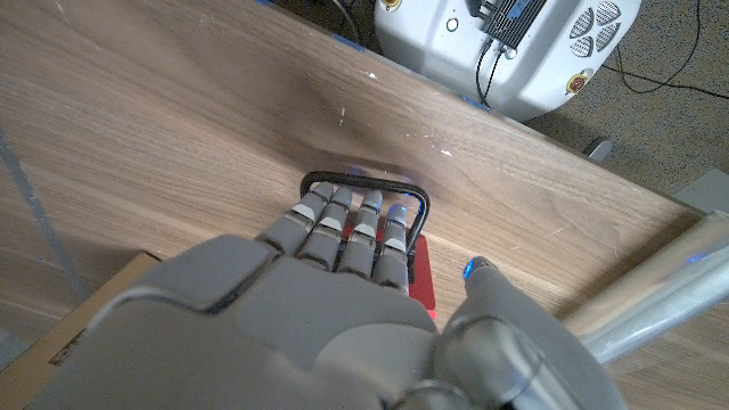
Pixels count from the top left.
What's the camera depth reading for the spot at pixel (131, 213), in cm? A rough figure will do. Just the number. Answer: 28
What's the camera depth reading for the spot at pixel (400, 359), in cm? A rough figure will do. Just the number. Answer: 6
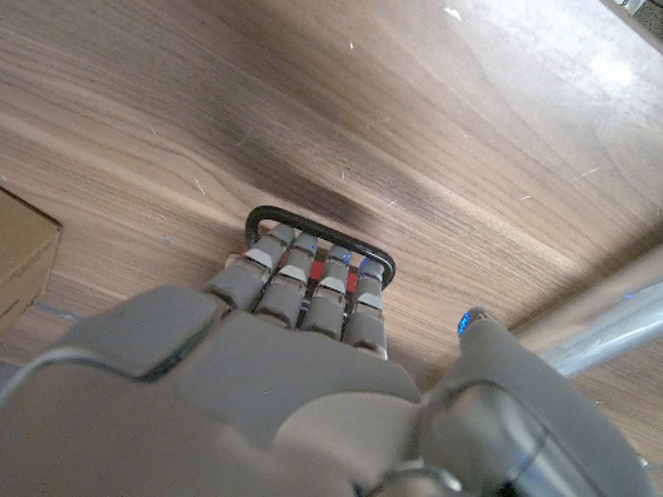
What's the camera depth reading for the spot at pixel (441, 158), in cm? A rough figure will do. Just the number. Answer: 19
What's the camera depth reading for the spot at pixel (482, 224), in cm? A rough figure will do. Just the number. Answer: 22
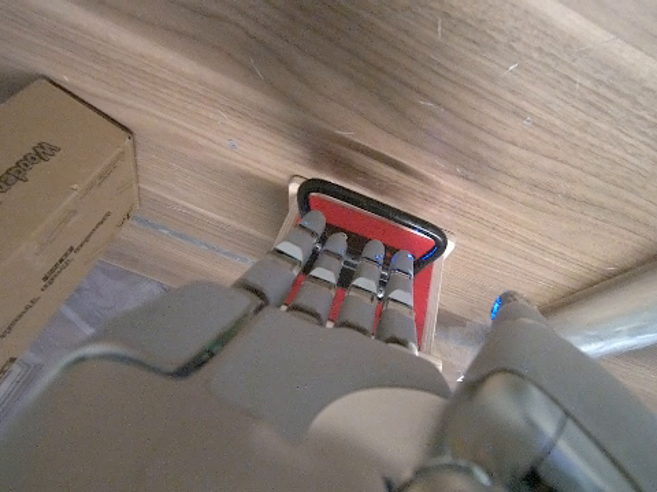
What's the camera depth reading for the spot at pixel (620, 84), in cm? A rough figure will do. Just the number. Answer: 13
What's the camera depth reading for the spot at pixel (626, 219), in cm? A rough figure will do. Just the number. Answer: 18
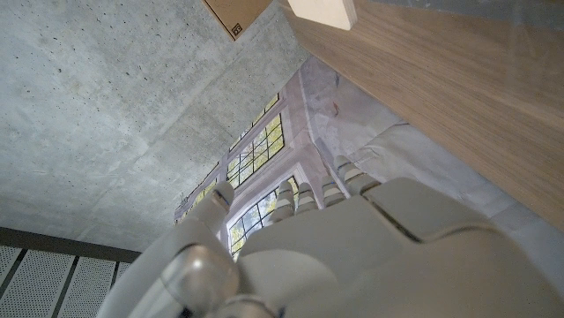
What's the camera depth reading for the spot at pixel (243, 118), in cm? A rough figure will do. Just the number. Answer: 98
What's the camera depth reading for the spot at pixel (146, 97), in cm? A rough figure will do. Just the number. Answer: 79
